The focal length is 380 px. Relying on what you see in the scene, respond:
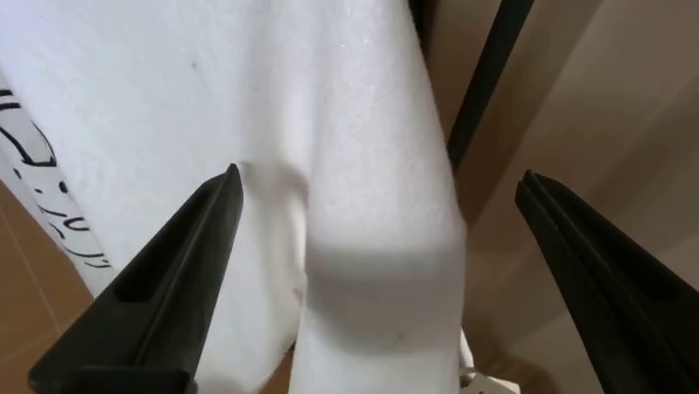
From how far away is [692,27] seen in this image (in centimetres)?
36.0

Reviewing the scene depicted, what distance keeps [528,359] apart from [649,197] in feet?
2.085

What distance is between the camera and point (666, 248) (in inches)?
20.70

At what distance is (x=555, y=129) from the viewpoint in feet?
1.762

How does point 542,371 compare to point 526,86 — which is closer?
point 526,86

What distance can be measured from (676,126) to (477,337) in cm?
85.0

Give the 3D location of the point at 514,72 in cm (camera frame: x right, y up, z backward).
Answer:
(23.5, 17.7, -52.9)

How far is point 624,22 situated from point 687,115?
0.423ft

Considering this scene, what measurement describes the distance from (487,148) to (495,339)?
0.636 m

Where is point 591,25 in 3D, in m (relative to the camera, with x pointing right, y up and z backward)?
(0.275, 0.195, -0.418)

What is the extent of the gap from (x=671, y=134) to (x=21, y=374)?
4.662 feet

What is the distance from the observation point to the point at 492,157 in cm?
65.8

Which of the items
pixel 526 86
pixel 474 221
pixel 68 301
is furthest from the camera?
pixel 68 301

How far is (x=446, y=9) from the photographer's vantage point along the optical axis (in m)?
0.538

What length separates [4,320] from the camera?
102.3 cm

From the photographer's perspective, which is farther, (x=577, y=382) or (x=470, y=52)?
(x=577, y=382)

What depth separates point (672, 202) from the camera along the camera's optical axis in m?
0.483

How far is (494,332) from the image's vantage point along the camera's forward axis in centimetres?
100.8

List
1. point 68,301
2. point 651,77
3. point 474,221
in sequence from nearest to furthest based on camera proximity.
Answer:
1. point 651,77
2. point 474,221
3. point 68,301

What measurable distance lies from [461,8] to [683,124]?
30.6cm

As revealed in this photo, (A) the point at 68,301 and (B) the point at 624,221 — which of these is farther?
(A) the point at 68,301

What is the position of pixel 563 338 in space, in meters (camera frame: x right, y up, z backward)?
(0.483, -0.318, -0.827)

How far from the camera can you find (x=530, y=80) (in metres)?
0.519
